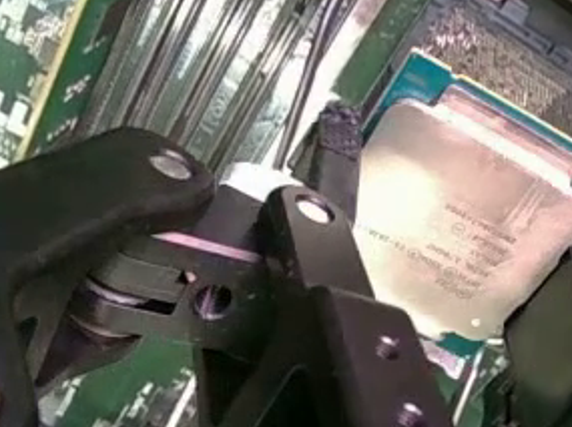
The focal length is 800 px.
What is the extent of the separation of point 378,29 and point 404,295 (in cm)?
5.5

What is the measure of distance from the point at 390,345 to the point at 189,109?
0.107 metres

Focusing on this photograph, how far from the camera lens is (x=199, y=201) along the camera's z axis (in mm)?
107

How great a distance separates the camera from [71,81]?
6.25 inches

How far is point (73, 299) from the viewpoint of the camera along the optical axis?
10.2 centimetres

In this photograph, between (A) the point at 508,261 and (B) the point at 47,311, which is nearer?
(B) the point at 47,311

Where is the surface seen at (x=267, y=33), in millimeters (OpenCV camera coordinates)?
(-3, -37, 168)

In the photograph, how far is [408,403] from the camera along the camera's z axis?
0.250 feet

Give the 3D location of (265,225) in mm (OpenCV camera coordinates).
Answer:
(-2, 2, 110)

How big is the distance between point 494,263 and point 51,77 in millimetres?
86

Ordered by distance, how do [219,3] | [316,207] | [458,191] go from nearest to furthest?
[316,207]
[458,191]
[219,3]

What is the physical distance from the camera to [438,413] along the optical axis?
0.253 ft

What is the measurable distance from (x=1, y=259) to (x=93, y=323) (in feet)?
0.083

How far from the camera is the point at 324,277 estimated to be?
9.6cm

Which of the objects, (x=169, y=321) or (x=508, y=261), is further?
(x=508, y=261)

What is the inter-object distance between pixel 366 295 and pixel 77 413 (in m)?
0.164

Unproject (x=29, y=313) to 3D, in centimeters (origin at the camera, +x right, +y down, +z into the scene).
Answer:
(-2.6, 1.1, 8.5)

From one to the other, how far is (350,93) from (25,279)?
0.105 m

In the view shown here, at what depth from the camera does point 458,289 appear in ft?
0.491

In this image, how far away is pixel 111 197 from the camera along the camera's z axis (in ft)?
0.315

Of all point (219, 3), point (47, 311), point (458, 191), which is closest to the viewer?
point (47, 311)

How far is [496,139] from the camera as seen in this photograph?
13.8 centimetres
